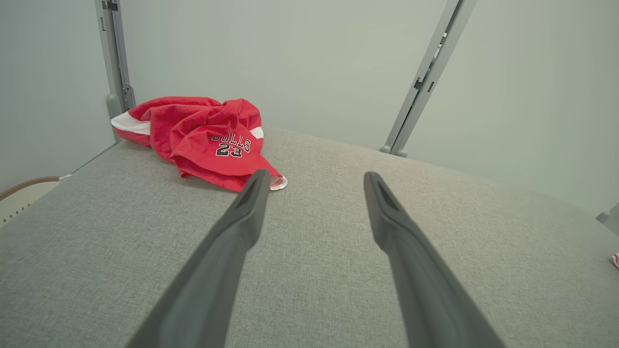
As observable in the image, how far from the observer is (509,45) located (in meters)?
0.696

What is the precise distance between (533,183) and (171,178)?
4.050 ft

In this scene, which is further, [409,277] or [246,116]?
[246,116]

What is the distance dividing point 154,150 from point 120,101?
61.2 centimetres

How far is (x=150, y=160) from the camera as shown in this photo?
33.8 cm

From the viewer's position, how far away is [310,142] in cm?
49.1

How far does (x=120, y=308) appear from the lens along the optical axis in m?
0.189

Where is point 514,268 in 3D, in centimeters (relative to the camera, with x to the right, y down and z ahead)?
(27.9, 14.1, 31.0)

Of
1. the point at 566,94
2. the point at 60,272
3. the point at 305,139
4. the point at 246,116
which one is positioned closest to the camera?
the point at 60,272

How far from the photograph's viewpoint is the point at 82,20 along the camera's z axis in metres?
0.564

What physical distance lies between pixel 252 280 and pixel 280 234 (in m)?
0.062

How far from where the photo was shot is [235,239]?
0.072 m

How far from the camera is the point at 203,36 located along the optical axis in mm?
742

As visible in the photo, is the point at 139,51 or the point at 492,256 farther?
the point at 139,51

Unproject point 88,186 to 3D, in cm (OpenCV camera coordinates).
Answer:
(-27.6, 2.6, 28.2)

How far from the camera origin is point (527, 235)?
382 mm

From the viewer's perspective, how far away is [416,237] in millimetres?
71

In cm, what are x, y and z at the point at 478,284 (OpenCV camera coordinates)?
(20.4, 14.4, 27.8)

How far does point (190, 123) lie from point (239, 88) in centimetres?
54.9

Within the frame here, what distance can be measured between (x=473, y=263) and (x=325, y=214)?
203 mm

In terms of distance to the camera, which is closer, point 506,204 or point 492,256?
point 492,256

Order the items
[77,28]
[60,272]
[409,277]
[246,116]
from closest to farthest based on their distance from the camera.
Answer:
1. [409,277]
2. [60,272]
3. [246,116]
4. [77,28]

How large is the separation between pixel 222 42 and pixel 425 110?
2.373 ft
